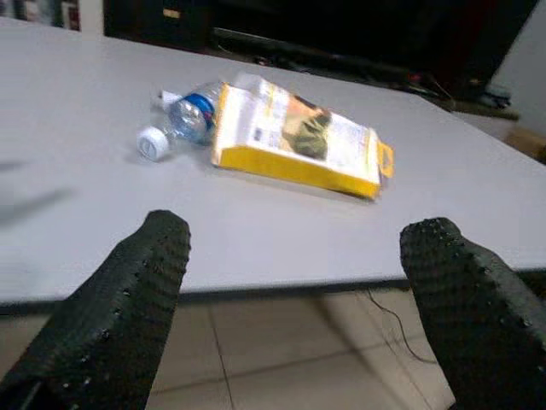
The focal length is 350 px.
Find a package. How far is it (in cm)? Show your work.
Pixel: (274, 134)
Endpoints: (296, 181), (313, 104)
Size in the image = √((313 − 296)² + (181 − 104)²) = 79 px
True size ≈ 8.9 cm
Depth = focal length × true size ÷ size in the image = 350 × 8.9 ÷ 79 = 39.4 cm
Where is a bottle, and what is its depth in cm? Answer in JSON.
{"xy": [186, 119], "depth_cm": 37.6}
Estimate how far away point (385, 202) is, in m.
0.387
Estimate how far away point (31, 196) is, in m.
0.258
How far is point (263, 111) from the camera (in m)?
0.369
